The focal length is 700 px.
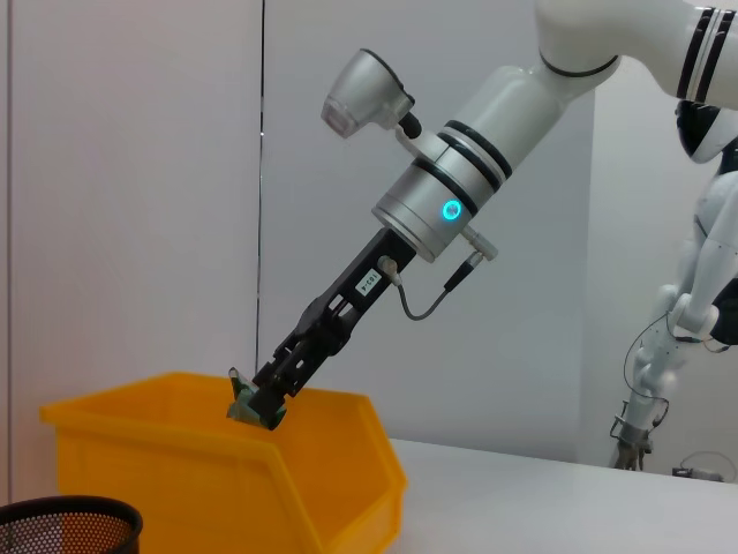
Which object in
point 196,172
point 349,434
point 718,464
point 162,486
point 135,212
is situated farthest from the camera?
point 718,464

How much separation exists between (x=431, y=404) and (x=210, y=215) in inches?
13.70

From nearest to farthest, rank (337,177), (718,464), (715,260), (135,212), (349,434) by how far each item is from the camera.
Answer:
(349,434)
(135,212)
(337,177)
(715,260)
(718,464)

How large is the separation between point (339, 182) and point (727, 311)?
141.2 cm

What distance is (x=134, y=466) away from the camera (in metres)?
0.454

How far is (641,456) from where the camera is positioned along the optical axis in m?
2.005

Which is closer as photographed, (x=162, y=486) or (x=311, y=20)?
(x=162, y=486)

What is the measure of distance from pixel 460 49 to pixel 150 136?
37.9 cm

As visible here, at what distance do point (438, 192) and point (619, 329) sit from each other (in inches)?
77.35

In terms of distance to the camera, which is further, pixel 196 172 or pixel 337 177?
pixel 337 177

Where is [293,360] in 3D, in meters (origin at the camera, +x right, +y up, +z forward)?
(-0.047, -0.056, 0.488)

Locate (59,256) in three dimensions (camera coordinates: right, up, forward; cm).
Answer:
(-24.1, 1.9, 56.5)

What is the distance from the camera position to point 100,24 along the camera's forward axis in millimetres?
606

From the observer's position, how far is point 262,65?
90.1 centimetres

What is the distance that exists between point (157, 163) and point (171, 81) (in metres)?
0.087

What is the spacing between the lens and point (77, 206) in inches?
22.98

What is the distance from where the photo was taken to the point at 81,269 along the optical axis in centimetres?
59.0

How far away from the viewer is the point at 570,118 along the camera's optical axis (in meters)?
0.801

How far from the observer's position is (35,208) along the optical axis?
1.767ft

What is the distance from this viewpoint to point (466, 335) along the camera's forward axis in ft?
2.774

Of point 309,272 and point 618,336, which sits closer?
point 309,272

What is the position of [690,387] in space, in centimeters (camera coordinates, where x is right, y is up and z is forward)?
(98.0, -32.0, 211.8)

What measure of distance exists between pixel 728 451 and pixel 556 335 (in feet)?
5.203
